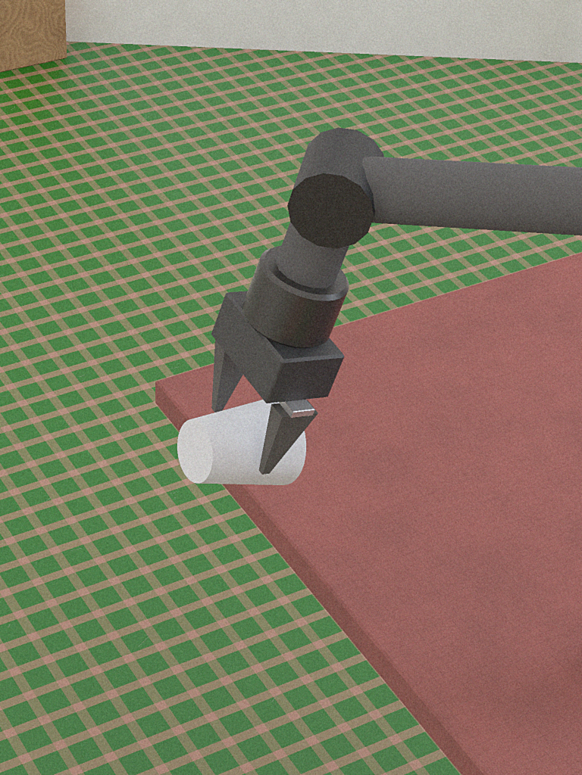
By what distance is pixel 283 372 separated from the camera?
4.231ft

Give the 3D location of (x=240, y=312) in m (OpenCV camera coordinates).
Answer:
(-0.037, -0.055, 1.319)

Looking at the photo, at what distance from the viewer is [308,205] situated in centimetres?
123.5

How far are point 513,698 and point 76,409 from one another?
186.2 centimetres

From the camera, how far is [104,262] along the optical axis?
3578 millimetres

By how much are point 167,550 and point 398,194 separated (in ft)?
5.770

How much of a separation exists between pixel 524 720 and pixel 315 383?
0.328 m

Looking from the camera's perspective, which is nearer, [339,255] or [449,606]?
[339,255]

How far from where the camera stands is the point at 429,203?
122.5 centimetres

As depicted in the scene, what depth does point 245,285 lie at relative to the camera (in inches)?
139.16

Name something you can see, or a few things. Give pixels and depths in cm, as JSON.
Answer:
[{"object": "cup", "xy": [235, 448], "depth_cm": 135.4}]

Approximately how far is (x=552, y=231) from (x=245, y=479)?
0.314m

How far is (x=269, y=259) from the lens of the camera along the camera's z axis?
1294 millimetres

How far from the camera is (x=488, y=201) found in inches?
47.77

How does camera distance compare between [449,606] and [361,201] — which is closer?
[361,201]

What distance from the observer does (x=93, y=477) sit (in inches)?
120.24

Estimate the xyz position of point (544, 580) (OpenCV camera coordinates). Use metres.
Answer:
(0.217, 0.165, 1.548)

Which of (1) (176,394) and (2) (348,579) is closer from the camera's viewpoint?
(2) (348,579)
